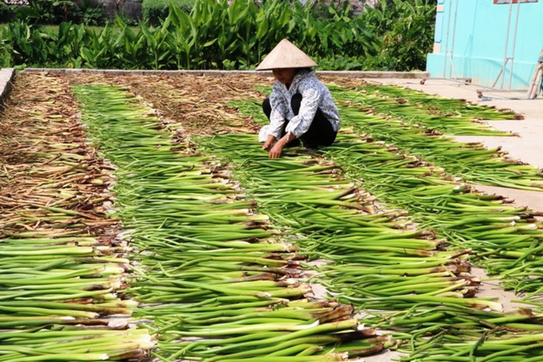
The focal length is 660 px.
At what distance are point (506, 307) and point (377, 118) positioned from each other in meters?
3.41

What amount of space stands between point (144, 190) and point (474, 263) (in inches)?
65.2

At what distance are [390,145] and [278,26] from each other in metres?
6.67

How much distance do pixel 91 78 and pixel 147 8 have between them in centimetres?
1888

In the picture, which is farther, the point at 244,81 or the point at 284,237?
the point at 244,81

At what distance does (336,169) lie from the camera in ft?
12.8

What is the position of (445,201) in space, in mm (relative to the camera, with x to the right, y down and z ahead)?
(822, 95, 3102)

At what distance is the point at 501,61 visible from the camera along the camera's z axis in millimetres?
8922

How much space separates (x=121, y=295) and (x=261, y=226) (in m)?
0.78

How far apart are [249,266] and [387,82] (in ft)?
25.9

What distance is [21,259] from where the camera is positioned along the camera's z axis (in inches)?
93.3

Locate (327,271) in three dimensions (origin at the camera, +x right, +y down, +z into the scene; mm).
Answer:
(204, 332, 2398)

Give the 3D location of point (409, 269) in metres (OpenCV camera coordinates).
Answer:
(0.50, 0.32, 2.36)

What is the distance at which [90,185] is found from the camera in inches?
139

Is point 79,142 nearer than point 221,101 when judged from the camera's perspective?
Yes

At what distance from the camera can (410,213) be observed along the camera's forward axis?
10.1 feet

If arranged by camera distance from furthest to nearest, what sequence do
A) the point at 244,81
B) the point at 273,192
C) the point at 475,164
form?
1. the point at 244,81
2. the point at 475,164
3. the point at 273,192

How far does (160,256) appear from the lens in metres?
2.54

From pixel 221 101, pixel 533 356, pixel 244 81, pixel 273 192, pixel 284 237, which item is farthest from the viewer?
pixel 244 81

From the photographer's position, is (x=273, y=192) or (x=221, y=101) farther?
(x=221, y=101)

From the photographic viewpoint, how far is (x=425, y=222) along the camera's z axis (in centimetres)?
293

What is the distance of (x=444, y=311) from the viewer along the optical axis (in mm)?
1986

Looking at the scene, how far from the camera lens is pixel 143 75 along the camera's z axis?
9.90 metres
